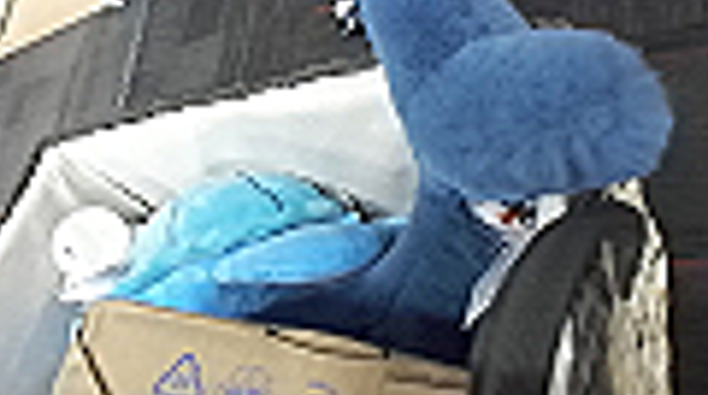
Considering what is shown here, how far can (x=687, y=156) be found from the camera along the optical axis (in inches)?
28.67

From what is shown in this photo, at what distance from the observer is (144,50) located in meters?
1.793

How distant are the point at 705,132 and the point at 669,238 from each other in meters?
0.165

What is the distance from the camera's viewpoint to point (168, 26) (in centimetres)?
174.0

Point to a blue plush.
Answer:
(492, 97)

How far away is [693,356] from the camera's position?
66.6 cm

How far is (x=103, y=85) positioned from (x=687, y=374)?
6.328 feet

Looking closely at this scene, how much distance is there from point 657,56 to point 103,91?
1.761 metres

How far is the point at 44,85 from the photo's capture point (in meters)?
2.211

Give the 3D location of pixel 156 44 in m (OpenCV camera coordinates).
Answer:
(-0.663, -0.517, 1.758)

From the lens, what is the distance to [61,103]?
205.7 centimetres

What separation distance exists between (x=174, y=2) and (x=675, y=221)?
1.644 metres

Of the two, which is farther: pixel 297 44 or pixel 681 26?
pixel 297 44

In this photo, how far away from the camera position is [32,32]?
2.463 meters

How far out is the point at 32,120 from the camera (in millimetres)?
2177

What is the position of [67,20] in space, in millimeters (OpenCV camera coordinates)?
(-1216, -755, 2237)
